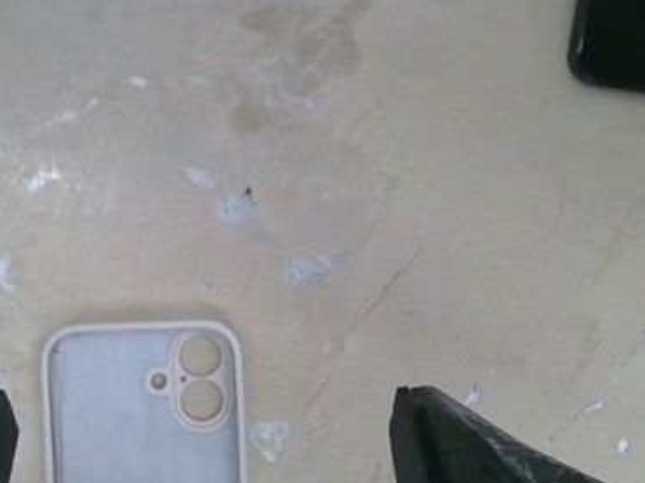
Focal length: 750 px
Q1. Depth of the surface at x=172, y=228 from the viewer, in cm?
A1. ~28 cm

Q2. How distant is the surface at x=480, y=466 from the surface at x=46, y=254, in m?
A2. ~0.21 m

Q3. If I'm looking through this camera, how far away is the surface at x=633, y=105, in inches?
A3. ~13 in

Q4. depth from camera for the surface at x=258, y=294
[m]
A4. ~0.29 m

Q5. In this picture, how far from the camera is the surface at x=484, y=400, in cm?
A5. ~31 cm

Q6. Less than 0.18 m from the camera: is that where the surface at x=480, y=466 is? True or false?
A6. true

